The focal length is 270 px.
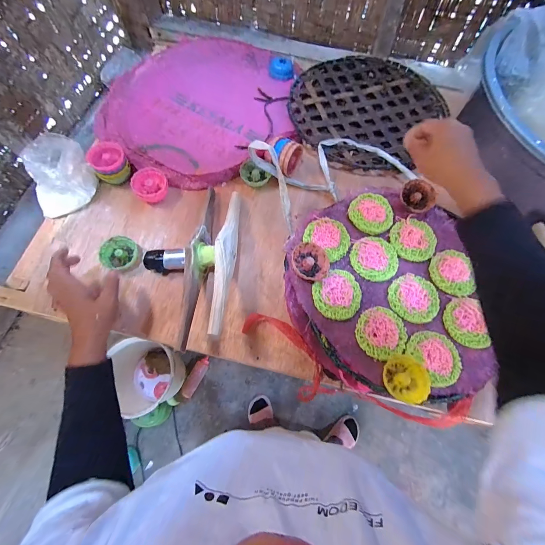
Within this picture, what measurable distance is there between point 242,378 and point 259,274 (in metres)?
0.935

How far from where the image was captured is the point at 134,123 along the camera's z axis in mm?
583

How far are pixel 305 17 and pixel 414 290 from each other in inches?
32.31

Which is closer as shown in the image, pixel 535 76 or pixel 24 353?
pixel 535 76

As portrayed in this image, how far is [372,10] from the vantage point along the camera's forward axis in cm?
73.8

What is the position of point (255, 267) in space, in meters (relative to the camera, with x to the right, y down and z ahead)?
(-0.030, -0.009, 0.492)

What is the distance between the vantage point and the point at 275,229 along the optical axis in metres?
0.519

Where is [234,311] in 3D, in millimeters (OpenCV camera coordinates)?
(-64, 67, 469)

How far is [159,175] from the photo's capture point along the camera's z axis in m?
0.525

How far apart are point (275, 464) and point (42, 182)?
1.882 ft

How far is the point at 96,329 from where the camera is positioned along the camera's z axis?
380 mm

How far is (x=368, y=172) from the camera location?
1.892 ft

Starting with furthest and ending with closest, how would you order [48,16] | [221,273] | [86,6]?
[86,6], [48,16], [221,273]

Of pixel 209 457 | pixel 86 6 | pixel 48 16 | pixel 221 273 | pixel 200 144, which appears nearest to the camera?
pixel 209 457

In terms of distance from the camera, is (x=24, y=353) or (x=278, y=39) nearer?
(x=24, y=353)

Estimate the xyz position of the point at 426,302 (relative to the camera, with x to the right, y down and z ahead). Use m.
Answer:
(0.247, 0.047, 0.439)

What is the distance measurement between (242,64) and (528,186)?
2.089ft

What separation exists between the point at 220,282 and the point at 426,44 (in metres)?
0.900

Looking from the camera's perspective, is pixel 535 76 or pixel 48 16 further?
pixel 48 16

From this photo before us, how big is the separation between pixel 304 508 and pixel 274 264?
1.098ft

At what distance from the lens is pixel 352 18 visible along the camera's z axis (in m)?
0.753

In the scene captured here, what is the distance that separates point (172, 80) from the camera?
625 millimetres

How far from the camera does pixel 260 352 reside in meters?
0.442
